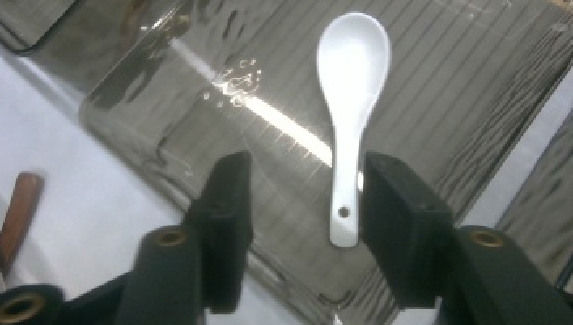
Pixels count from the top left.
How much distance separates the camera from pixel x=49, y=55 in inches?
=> 6.5 inches.
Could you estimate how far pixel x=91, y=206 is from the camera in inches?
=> 8.7 inches.
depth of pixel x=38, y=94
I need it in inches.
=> 9.4 inches.
